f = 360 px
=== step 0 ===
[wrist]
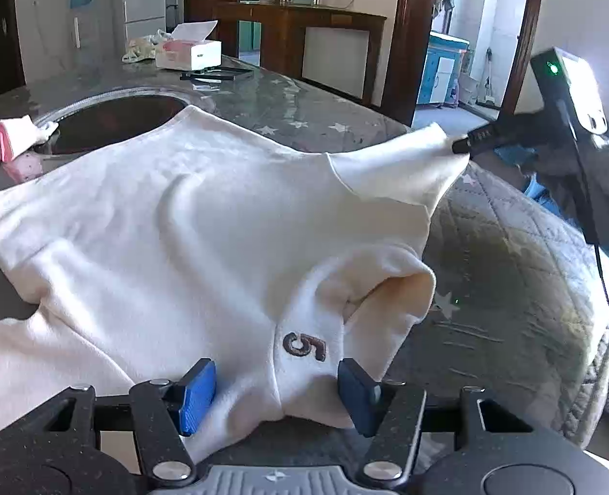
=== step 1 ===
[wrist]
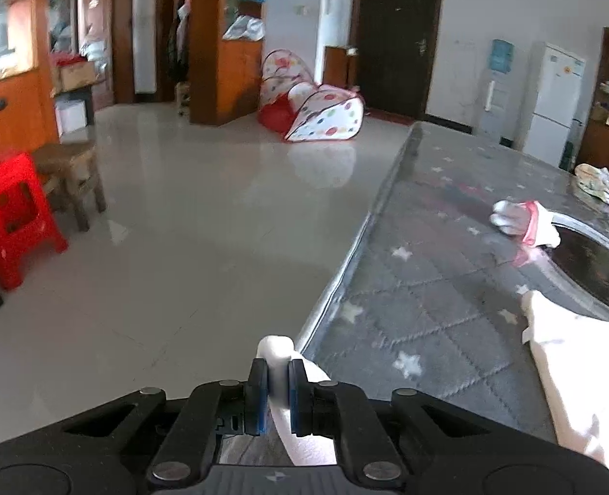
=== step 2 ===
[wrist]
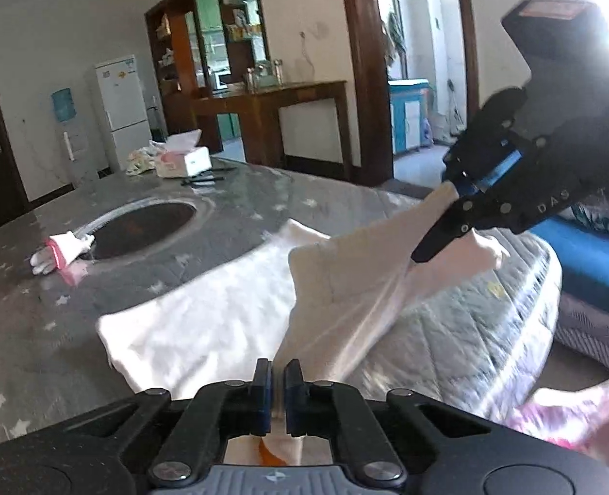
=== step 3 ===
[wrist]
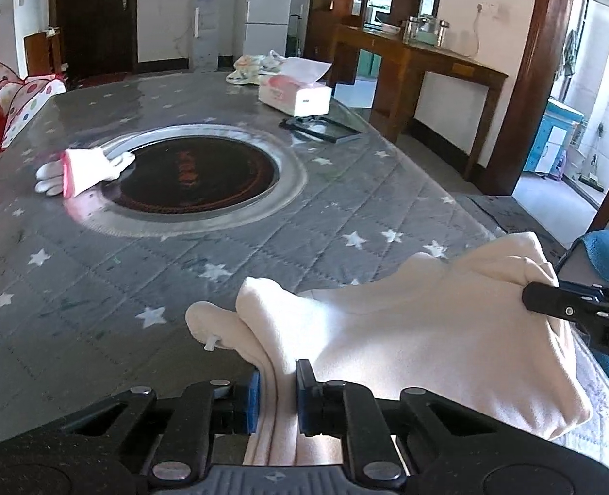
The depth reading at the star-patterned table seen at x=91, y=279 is 28 cm.
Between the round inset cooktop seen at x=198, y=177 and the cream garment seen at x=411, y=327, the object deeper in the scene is the round inset cooktop.
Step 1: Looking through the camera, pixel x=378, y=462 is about 6 cm away.
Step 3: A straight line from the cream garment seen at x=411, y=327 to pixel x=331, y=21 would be 433 cm long.
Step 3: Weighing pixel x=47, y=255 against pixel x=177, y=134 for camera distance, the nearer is pixel x=47, y=255.
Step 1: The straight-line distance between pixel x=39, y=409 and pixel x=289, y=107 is 298 cm.
